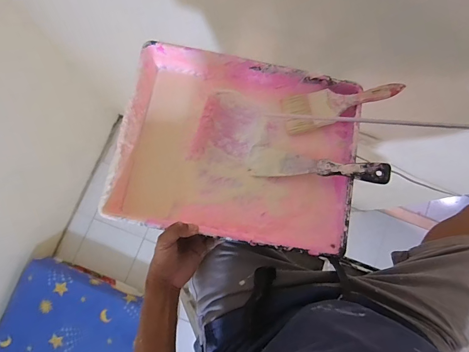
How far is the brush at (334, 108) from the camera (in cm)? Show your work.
Edge pixels: (287, 118), (404, 88)
True size across the line of sight ≈ 18.8 cm
Size in pixels = √((404 - 287)² + (118 - 88)²) = 121 px
Focal length ≈ 310 px
Depth = focal length × true size / size in pixels = 310 × 18.8 / 121 = 48.2 cm
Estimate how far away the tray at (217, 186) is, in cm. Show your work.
Edge pixels: (118, 138), (353, 181)
True size across the line of sight ≈ 38.1 cm
Size in pixels = √((353 - 118)² + (181 - 138)²) = 239 px
Depth = focal length × true size / size in pixels = 310 × 38.1 / 239 = 49.4 cm
